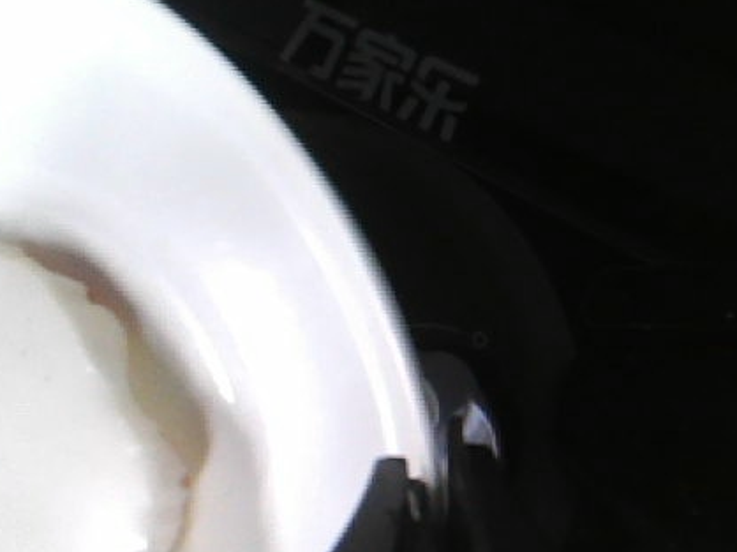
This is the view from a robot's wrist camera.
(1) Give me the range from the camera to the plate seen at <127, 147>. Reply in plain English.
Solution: Maybe 0.135 m.
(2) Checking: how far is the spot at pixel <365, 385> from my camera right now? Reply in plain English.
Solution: Maybe 0.121 m.
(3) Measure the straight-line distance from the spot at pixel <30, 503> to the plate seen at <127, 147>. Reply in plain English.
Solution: 0.058 m
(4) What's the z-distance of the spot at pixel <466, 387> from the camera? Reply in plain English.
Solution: The camera is 0.162 m from the spot at pixel <466, 387>.
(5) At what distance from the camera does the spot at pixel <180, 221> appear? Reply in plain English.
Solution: I'd estimate 0.135 m.
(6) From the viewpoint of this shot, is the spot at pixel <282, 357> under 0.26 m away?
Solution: Yes
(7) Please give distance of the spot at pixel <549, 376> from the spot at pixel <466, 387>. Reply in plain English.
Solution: Close to 0.020 m.
